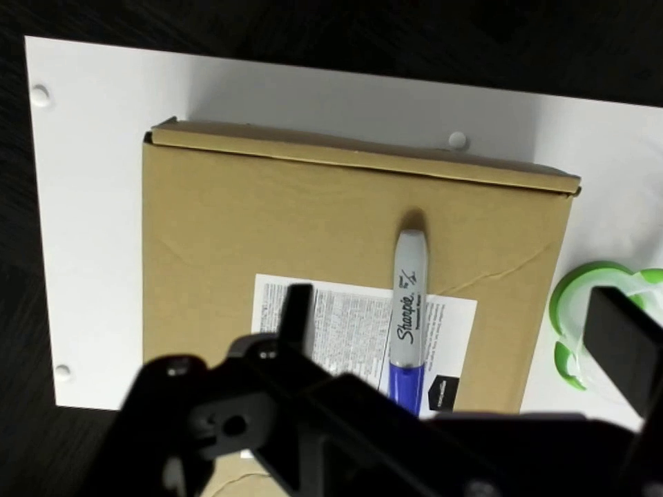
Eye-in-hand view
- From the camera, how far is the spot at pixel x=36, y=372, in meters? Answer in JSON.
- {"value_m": 1.146}
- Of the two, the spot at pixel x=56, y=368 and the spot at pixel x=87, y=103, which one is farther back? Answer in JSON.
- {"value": "spot at pixel x=56, y=368"}
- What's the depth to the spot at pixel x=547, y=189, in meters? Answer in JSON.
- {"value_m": 0.288}
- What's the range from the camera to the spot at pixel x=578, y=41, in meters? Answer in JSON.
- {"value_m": 0.903}
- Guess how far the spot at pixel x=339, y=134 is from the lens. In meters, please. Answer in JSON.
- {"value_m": 0.369}
